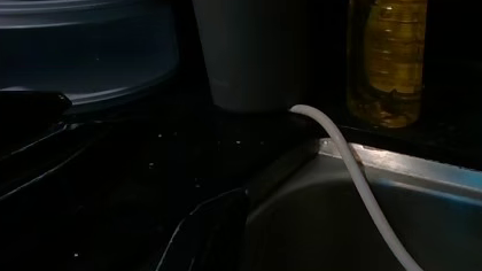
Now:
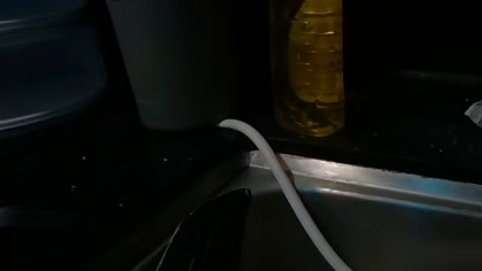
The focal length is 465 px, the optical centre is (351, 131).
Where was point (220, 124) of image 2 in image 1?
[292, 109]
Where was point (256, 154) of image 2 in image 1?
[327, 142]
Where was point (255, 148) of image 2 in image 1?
[326, 136]
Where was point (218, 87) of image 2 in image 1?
[292, 72]
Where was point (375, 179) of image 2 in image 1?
[451, 176]
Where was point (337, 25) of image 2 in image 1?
[421, 13]
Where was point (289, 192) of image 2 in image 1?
[360, 183]
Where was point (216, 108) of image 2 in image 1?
[287, 93]
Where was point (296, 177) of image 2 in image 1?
[367, 168]
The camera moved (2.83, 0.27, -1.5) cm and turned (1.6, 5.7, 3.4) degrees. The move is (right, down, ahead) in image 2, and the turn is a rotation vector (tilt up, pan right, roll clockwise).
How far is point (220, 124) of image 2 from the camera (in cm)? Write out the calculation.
In image 1: (292, 109)
Lens distortion: small
With the camera's turn undone = (292, 109) rotated by (-1.6, -5.7, -3.4) degrees = (243, 127)
Disparity in x = 243 - 220 = 23 px
Pixels from centre = 243 - 351 = -108 px
Depth = (focal length * move right - pixels from centre * move ahead) / disparity = (465 * 2.83 - (-108) * (-1.5)) / 23 = (1315.95 - 162) / 23 = 1153.95 / 23 = 50.2 cm
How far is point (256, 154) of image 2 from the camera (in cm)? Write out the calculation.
In image 1: (327, 142)
Lens distortion: small
With the camera's turn undone = (327, 142) rotated by (-1.6, -5.7, -3.4) degrees = (281, 158)
Disparity in x = 281 - 256 = 25 px
Pixels from centre = 281 - 351 = -70 px
Depth = (focal length * move right - pixels from centre * move ahead) / disparity = (465 * 2.83 - (-70) * (-1.5)) / 25 = (1315.95 - 105) / 25 = 1210.95 / 25 = 48.4 cm
